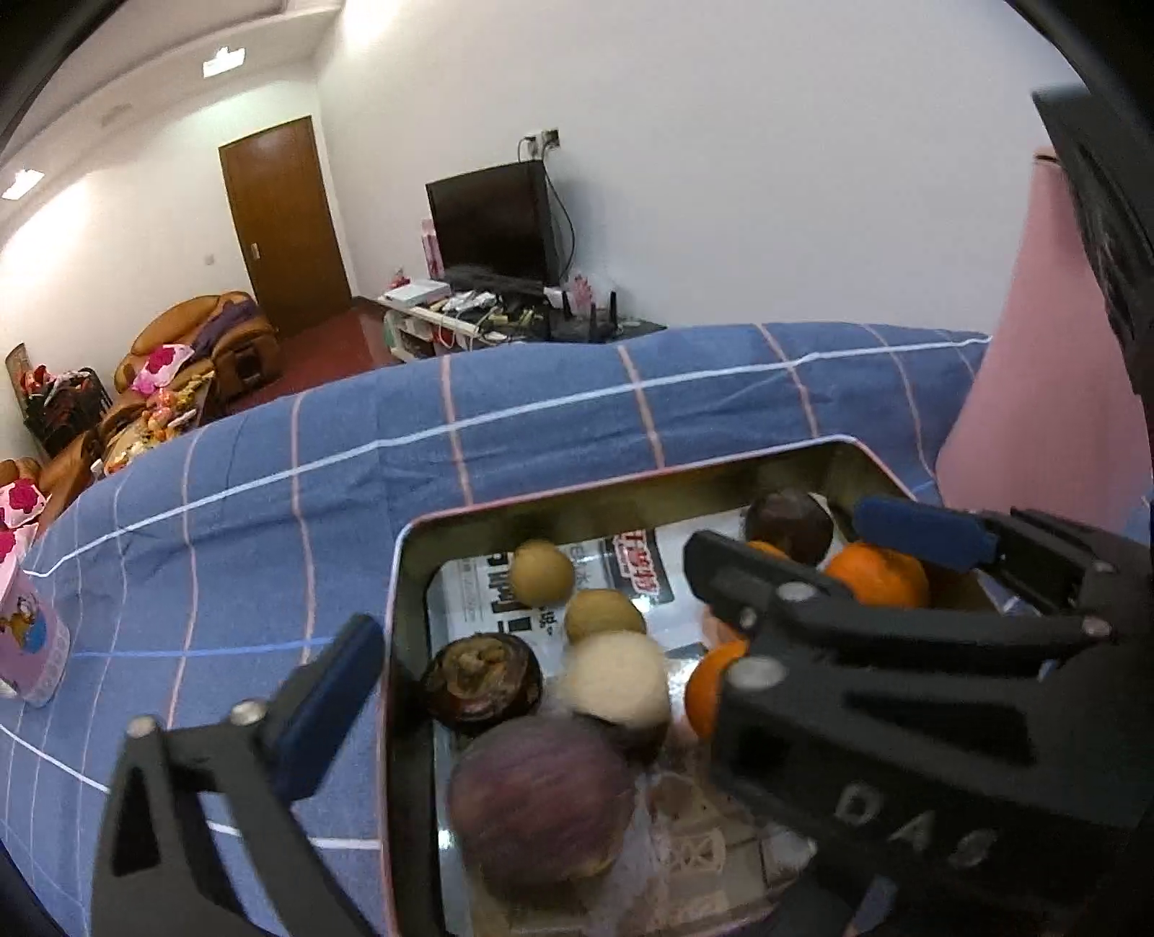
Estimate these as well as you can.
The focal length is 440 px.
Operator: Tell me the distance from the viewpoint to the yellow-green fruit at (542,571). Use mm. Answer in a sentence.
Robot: The distance between the lens and the yellow-green fruit at (542,571) is 162 millimetres.
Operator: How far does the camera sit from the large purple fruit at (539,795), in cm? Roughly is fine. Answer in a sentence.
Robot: The estimated depth of the large purple fruit at (539,795) from the camera is 8 centimetres.
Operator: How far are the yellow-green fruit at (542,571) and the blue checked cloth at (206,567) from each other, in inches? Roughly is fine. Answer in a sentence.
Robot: The segment joining the yellow-green fruit at (542,571) and the blue checked cloth at (206,567) has a length of 8 inches.
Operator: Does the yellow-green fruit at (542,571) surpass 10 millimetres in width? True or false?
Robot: true
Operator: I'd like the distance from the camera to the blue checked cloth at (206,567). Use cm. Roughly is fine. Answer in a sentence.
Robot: The camera is separated from the blue checked cloth at (206,567) by 19 centimetres.
